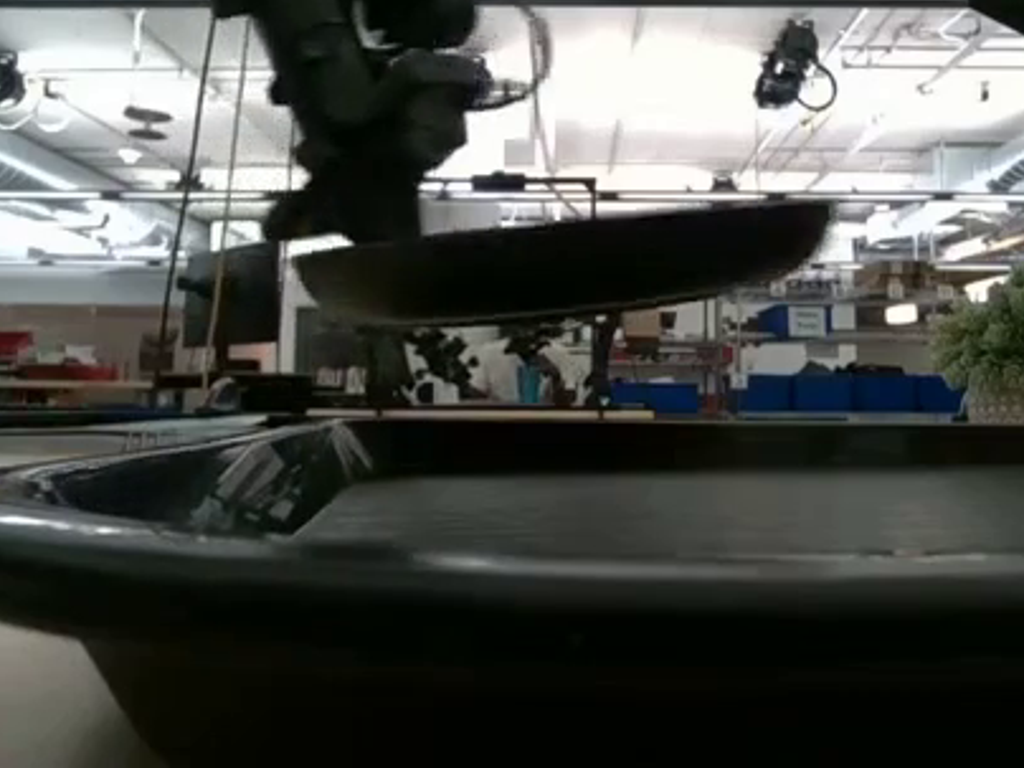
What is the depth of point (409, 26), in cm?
51.4
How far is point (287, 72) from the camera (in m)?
0.47
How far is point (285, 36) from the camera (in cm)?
47.2
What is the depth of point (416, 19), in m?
0.51
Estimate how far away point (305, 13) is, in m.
0.47
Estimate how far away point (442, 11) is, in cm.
51.7
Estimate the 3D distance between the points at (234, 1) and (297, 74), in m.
0.07
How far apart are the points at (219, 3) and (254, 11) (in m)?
0.02
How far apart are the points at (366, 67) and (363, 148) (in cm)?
4.7
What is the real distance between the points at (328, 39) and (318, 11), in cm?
1.8
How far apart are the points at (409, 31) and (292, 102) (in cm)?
9.2
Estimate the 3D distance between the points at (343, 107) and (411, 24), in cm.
8.7
